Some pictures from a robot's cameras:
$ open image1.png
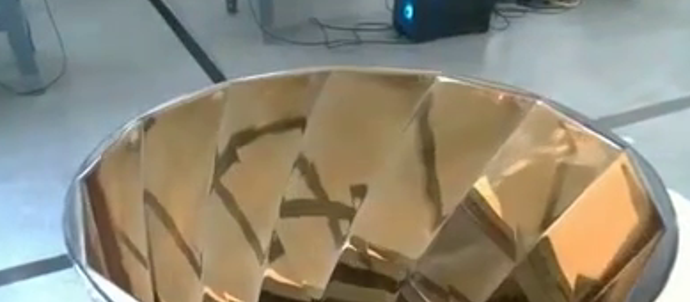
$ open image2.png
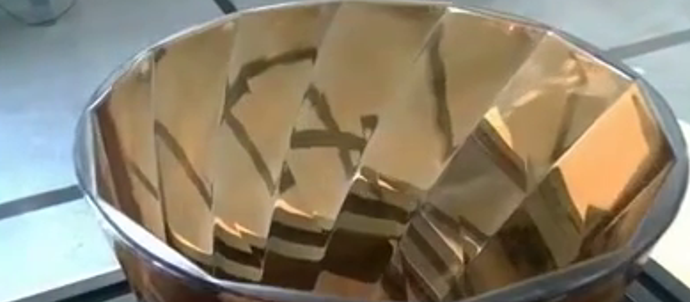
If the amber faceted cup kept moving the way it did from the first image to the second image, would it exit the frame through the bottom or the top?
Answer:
The top
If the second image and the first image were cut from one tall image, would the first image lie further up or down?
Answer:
Up
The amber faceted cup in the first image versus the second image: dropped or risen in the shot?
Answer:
Dropped
